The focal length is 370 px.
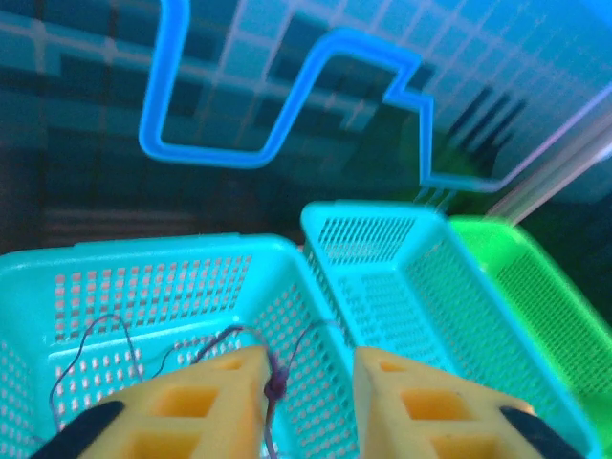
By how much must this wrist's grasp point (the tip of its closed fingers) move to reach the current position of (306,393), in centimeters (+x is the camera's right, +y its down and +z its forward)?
(-0.1, 12.2, 25.9)

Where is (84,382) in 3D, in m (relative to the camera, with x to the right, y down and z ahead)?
(-0.186, 0.129, 0.309)

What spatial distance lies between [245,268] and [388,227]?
24.2cm

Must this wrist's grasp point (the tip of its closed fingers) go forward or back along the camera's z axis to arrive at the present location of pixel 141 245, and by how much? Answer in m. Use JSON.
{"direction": "forward", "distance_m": 0.209}

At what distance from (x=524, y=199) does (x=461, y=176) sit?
0.20 metres

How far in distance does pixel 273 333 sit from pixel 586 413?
0.54m

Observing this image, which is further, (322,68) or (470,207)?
(470,207)

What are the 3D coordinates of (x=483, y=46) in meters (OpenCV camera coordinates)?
(0.178, -0.183, 0.370)

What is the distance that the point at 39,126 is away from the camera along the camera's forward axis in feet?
0.86

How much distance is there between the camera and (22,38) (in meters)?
0.22

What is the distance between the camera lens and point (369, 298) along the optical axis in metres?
0.53

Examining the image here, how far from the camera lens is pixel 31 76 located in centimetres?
23.5

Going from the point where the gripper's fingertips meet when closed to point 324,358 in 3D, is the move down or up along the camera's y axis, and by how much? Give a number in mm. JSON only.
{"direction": "down", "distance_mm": 84}

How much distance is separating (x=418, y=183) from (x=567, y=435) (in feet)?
1.14

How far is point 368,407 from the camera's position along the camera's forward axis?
7.4 centimetres

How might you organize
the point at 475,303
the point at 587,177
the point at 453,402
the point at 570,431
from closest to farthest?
the point at 453,402 → the point at 570,431 → the point at 475,303 → the point at 587,177

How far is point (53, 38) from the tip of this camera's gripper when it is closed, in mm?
252

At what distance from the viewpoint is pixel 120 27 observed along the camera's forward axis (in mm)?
233

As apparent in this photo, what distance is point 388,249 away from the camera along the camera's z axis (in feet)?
1.87

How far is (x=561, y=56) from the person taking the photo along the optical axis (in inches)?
16.93

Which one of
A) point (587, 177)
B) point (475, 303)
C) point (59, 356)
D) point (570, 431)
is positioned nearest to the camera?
point (59, 356)

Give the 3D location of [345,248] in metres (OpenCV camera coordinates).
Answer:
(0.055, 0.027, 0.520)

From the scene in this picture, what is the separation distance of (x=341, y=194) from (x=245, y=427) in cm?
42.9

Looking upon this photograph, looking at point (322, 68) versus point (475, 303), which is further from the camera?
point (475, 303)

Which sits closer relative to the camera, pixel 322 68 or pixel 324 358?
pixel 322 68

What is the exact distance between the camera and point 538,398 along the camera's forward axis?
17.24 inches

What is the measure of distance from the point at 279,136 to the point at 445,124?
0.22 m
